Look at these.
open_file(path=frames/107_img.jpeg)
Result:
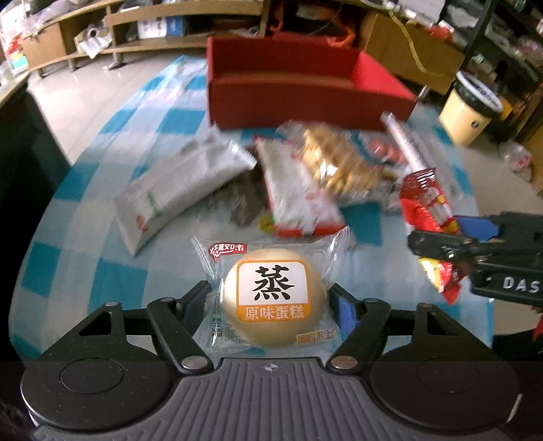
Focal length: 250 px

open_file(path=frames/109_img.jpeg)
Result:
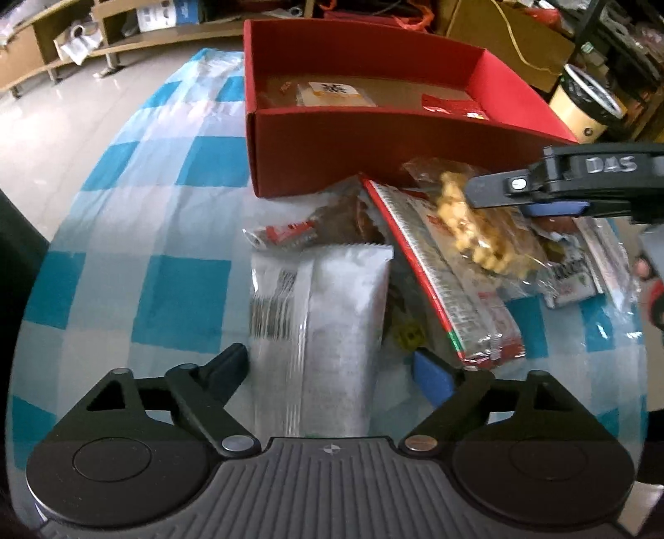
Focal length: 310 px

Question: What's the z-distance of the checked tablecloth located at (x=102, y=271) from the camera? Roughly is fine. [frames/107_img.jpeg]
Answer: 195 millimeters

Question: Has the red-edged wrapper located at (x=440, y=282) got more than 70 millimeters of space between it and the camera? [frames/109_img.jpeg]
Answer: yes

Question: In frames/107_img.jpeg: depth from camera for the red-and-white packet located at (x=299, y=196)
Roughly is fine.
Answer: 226 millimeters

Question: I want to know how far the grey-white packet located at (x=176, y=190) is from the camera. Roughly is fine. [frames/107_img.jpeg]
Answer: 212 millimeters

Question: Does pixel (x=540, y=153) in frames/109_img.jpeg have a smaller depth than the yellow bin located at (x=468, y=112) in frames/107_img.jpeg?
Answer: yes

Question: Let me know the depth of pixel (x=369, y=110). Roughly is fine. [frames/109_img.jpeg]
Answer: 149 millimeters

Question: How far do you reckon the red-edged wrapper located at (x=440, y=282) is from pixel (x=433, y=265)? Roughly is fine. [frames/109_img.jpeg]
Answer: 10 millimeters

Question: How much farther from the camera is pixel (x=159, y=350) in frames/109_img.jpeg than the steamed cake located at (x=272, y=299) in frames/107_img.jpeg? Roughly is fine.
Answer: 33 millimeters

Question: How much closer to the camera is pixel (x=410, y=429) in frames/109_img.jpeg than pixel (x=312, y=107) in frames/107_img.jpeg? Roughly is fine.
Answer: 121 millimeters

